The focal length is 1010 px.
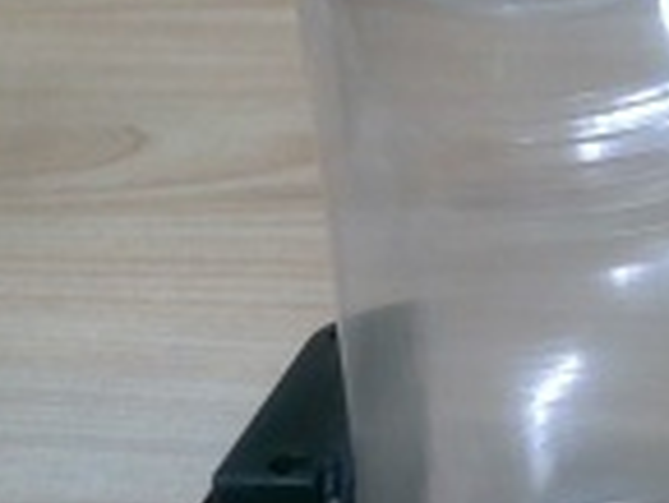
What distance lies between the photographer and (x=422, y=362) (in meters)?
0.074

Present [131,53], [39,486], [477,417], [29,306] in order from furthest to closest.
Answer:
[131,53]
[29,306]
[39,486]
[477,417]

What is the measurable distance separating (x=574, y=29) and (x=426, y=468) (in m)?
0.034

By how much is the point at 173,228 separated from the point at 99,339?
3.1 cm

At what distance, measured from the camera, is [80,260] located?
0.786 ft

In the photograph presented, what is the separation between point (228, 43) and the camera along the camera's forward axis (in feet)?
0.919

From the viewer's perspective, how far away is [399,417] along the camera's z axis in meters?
0.074

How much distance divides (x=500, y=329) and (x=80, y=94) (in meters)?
0.223

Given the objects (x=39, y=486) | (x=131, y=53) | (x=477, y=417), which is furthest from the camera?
(x=131, y=53)

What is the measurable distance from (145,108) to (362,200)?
19.5cm

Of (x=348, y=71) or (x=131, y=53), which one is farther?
(x=131, y=53)

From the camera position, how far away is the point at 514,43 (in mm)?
77

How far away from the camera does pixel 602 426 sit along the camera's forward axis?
0.067m

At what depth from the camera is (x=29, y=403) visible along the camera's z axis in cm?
21.7

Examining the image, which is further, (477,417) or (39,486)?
(39,486)

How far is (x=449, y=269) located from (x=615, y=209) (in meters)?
0.013

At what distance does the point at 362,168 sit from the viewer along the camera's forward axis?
0.273 feet

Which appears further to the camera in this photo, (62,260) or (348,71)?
(62,260)

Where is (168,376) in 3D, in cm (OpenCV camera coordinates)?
(-3.2, 2.6, 21.4)

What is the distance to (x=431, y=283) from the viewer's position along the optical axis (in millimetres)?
76

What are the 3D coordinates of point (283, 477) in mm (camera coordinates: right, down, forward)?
(-3, 16, 74)

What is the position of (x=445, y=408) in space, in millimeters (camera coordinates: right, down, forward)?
(8, 11, 72)

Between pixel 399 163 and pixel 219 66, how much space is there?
201 mm
